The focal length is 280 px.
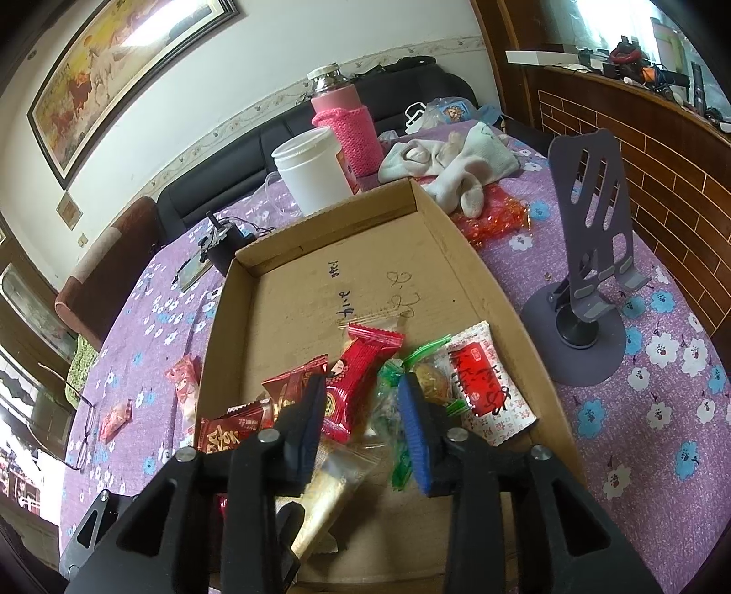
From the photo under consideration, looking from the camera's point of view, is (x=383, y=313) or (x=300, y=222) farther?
(x=300, y=222)

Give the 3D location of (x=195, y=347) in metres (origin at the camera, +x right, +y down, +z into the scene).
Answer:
(-0.188, 0.045, 0.274)

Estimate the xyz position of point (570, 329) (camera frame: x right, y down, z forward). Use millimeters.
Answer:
(134, 14, 145)

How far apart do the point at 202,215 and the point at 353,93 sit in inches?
54.05

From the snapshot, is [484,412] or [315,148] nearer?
[484,412]

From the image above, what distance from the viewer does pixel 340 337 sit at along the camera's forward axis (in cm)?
20.6

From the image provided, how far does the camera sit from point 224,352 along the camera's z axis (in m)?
0.218

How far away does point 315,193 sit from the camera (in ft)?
1.041

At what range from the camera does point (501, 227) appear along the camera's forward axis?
20.8cm

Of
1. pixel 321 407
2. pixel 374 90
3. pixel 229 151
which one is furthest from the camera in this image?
pixel 229 151

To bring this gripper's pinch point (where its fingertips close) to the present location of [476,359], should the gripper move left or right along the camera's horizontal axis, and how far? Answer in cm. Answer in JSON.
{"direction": "right", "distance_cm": 6.1}

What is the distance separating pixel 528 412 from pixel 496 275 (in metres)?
0.114

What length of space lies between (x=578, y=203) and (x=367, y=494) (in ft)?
0.587

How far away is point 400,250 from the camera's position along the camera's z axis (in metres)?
0.244

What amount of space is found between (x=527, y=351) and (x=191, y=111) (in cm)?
186.8

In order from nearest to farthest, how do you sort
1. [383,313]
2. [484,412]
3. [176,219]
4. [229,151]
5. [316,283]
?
[484,412] < [383,313] < [316,283] < [229,151] < [176,219]

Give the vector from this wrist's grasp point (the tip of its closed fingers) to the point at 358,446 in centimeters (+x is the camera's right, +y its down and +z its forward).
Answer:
(-0.3, 3.6, 0.6)

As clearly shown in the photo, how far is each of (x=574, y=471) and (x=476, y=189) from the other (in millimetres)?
250

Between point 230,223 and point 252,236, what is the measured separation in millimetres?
37

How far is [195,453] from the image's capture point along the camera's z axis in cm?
6.7

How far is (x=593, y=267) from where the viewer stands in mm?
101

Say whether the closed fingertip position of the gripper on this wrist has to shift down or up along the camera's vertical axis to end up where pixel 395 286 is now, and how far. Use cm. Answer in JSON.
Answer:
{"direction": "up", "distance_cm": 5.3}

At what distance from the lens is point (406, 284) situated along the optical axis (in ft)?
0.708

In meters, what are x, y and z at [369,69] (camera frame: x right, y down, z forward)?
(0.033, -1.245, 1.072)

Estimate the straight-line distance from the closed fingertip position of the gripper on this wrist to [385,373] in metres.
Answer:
0.022

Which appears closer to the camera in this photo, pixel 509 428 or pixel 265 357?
pixel 509 428

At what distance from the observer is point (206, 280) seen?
0.383 metres
